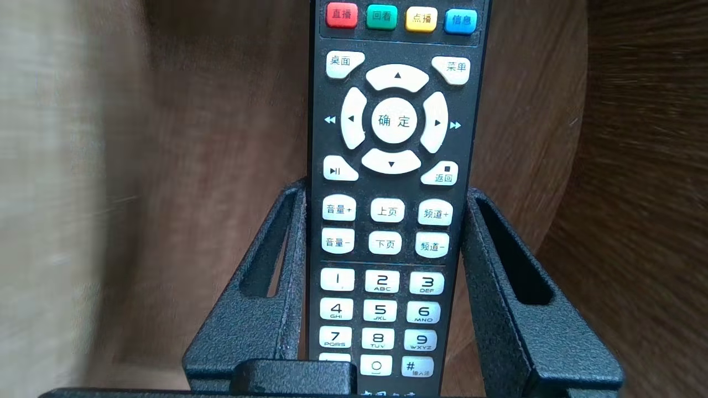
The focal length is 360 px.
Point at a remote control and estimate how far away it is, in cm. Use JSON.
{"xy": [395, 127], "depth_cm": 10.5}
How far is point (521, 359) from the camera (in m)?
0.069
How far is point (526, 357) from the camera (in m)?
0.068
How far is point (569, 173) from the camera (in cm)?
17.9
